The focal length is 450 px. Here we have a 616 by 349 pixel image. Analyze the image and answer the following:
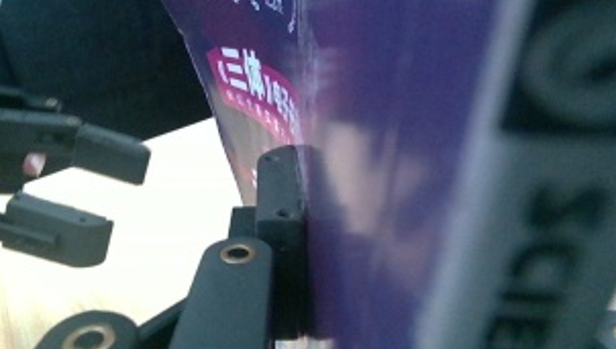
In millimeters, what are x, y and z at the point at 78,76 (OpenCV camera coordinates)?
(-592, -252, 1091)

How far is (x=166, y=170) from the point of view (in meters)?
0.484

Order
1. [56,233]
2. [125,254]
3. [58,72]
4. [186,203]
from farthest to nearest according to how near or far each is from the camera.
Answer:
[58,72], [186,203], [125,254], [56,233]

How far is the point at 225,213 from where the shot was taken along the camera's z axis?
414 millimetres

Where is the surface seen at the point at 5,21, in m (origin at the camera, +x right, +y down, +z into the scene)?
(-0.693, -0.350, 0.947)

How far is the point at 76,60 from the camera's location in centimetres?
107.1

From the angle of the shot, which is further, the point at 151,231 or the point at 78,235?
the point at 151,231

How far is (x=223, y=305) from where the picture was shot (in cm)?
6.6

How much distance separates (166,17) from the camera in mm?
1187

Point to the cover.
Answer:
(355,96)

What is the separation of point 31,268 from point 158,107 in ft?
3.261

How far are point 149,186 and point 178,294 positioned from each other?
0.163m

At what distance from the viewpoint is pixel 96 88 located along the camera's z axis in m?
1.133

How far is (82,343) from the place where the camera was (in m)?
0.061

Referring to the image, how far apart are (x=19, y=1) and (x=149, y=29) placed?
12.45 inches

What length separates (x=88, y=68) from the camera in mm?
1097

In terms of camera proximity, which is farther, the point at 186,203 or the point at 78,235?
the point at 186,203

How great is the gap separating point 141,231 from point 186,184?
0.081 meters
